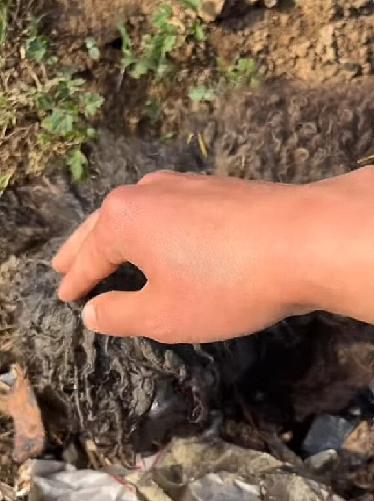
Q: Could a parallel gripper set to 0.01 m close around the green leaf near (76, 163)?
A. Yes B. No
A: B. No
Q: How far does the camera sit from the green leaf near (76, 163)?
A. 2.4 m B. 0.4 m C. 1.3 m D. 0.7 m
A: C. 1.3 m
